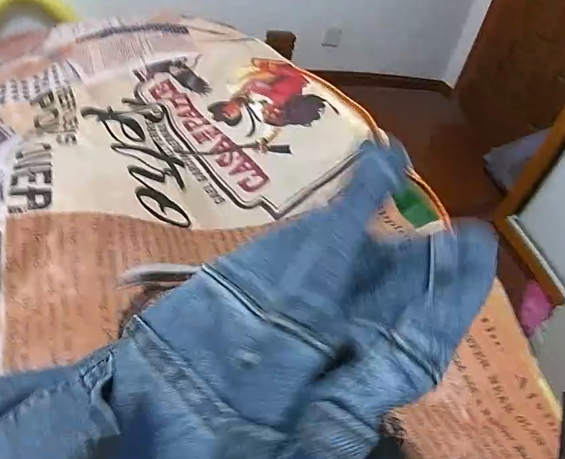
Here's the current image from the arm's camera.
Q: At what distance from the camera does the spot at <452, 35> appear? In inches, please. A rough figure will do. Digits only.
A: 79
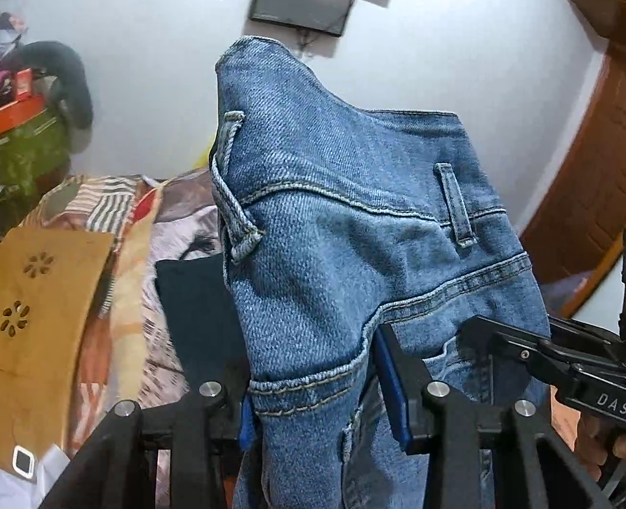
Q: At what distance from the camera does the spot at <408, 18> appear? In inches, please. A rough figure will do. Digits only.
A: 40
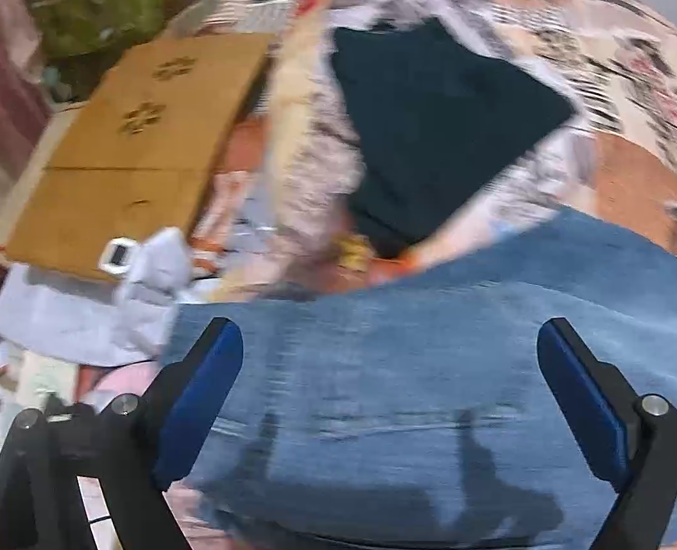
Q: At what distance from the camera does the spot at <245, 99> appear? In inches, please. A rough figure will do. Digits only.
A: 22
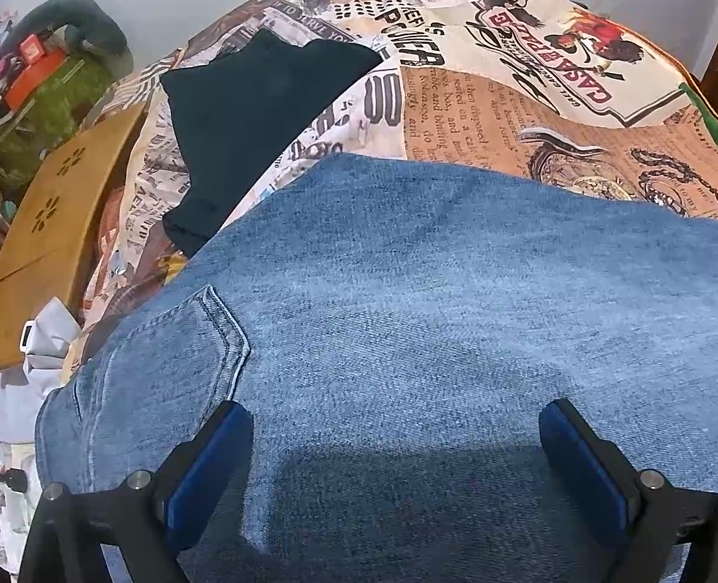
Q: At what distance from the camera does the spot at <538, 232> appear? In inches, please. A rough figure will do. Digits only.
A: 7
